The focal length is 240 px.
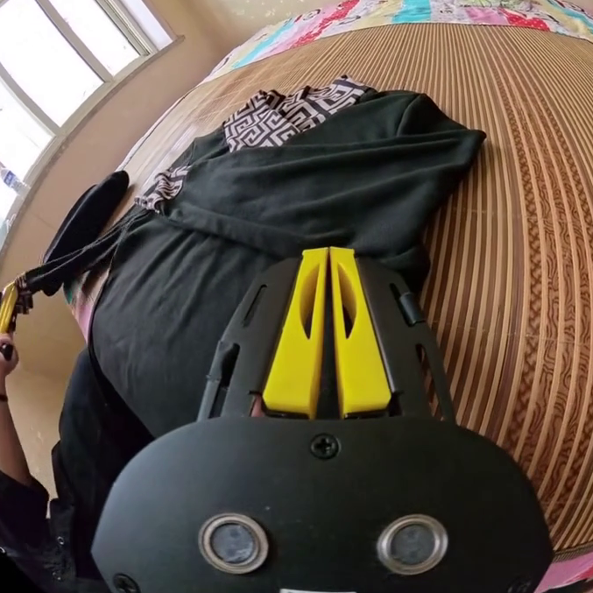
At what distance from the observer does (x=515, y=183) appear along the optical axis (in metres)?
0.126

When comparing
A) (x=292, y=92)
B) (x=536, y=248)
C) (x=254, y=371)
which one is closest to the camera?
(x=254, y=371)

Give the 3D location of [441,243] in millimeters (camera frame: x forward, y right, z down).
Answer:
(145, 99, -34)

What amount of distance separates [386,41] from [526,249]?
491 mm

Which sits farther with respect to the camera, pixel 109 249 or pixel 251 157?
pixel 109 249

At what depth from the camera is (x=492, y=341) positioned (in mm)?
112

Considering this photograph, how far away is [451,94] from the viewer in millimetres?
182

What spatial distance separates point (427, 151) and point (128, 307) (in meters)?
0.359

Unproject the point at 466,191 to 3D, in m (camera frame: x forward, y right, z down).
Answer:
(0.146, 0.130, -0.077)

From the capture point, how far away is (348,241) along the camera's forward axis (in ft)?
0.551

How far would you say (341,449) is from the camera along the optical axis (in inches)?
1.89

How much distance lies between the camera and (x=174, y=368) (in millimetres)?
198

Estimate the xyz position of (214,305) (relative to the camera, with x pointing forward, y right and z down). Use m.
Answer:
(0.201, -0.069, 0.008)

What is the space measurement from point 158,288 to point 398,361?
0.838 ft

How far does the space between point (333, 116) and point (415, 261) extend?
200mm

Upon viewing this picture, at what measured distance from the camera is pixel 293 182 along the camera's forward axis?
207 mm

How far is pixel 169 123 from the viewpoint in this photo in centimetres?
61.5

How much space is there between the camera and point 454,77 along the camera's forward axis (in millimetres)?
188

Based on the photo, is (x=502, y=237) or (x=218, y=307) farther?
(x=218, y=307)

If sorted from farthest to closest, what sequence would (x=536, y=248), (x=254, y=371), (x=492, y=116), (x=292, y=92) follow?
1. (x=292, y=92)
2. (x=492, y=116)
3. (x=536, y=248)
4. (x=254, y=371)

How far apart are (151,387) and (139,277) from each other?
0.138m

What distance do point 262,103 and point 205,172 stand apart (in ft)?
0.468

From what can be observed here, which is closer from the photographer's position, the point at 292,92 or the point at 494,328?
the point at 494,328
